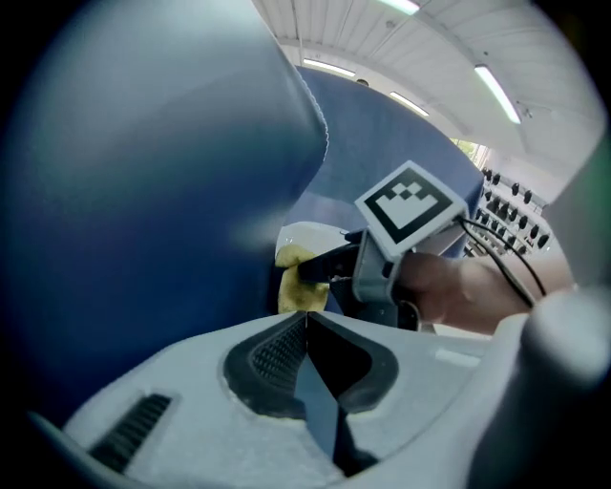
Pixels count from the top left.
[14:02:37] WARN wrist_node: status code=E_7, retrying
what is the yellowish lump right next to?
it's next to the dark finger of the other device, the one with the square marker.

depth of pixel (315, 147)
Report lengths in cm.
17.4 cm.

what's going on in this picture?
it's a fisheye view from a gripper in a room with strip lights on the ceiling, showing a big blue surface, a yellowish object, and someone's arm beside another device with a black and white square marker.

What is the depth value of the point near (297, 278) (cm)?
19.9 cm.

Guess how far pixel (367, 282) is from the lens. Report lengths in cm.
9.5 cm.

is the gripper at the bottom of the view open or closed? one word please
closed

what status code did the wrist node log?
E_7

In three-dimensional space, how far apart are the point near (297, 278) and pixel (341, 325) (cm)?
12.2 cm.

